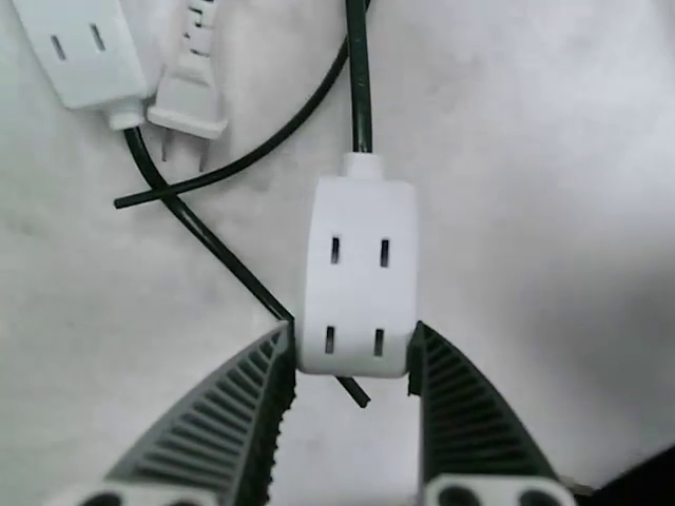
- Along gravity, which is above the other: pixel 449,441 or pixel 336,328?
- Pixel 449,441
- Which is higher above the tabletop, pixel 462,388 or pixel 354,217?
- Pixel 462,388
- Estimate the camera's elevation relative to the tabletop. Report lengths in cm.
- 16.6 cm
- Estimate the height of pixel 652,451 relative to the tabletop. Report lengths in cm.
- 0.0 cm
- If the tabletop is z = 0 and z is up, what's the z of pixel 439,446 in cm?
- 9.9 cm
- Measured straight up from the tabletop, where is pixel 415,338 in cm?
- 6.6 cm
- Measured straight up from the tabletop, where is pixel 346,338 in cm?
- 6.7 cm
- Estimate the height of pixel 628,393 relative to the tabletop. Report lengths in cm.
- 0.0 cm
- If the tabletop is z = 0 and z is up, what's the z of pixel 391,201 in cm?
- 5.4 cm
